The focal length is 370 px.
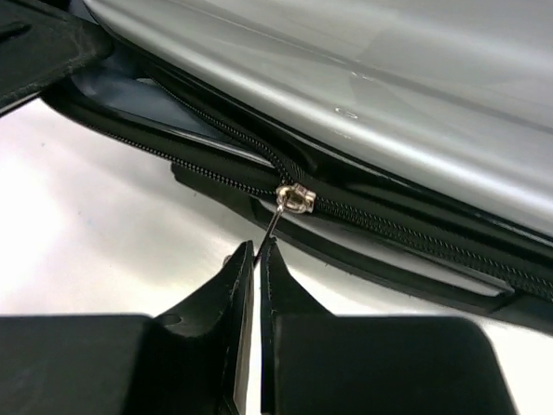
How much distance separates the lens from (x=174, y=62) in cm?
16.2

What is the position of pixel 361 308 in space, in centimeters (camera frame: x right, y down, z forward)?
(5.3, 6.3, 23.0)

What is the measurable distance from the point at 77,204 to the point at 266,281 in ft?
0.77

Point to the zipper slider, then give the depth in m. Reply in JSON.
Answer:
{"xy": [294, 197], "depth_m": 0.154}

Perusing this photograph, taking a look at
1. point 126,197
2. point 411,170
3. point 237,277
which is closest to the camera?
point 237,277

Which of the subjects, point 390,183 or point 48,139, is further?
point 48,139

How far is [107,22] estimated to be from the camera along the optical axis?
0.17 meters

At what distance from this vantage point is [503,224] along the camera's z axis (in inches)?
5.78

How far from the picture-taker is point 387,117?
145 mm

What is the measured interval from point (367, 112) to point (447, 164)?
0.121ft

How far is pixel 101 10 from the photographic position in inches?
6.46

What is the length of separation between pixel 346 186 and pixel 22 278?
0.26 metres

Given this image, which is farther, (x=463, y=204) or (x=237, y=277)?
(x=463, y=204)

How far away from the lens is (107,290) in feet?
0.85

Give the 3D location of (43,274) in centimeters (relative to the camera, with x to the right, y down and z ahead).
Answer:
(-17.6, 5.0, 27.2)

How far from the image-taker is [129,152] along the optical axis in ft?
0.92

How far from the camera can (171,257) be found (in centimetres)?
25.7

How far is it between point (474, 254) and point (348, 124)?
7.3cm
